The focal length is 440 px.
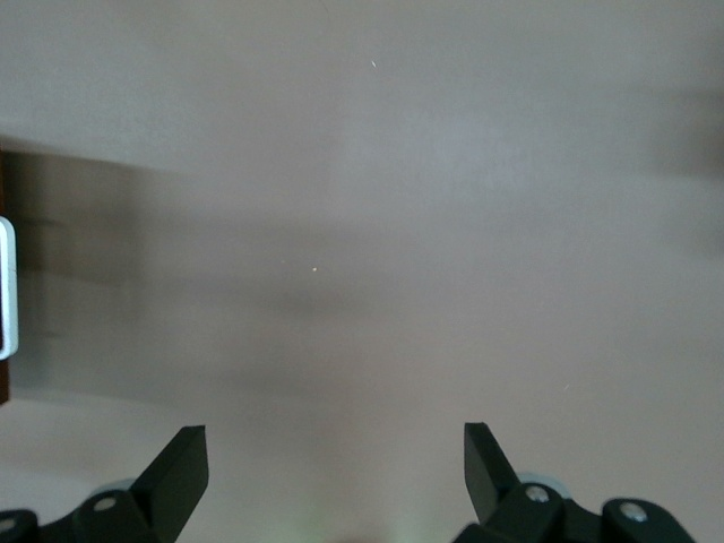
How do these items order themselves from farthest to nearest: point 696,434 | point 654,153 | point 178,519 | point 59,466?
point 59,466 → point 696,434 → point 654,153 → point 178,519

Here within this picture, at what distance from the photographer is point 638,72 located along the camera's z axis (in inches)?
20.63

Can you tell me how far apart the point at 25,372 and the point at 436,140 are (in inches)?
27.72

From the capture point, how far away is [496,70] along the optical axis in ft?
1.76

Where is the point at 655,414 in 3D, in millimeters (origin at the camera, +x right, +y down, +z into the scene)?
(410, 200, 612)

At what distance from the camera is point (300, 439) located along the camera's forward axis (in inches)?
25.94

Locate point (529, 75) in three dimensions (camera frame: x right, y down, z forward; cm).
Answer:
(20.3, -24.4, 53.4)

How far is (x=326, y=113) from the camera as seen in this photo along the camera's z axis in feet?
1.84

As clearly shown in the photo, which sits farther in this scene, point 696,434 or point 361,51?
point 696,434

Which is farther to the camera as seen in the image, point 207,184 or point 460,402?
point 460,402

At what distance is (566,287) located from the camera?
0.58 metres

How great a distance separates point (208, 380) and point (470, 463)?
0.59m

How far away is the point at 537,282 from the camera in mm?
586

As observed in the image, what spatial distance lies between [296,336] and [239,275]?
118 millimetres

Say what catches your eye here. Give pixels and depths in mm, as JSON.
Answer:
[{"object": "drawer handle", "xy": [5, 290], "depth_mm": 485}]

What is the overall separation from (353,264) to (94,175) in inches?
14.88

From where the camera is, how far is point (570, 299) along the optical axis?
58.7 centimetres

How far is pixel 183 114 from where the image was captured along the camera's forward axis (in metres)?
0.57
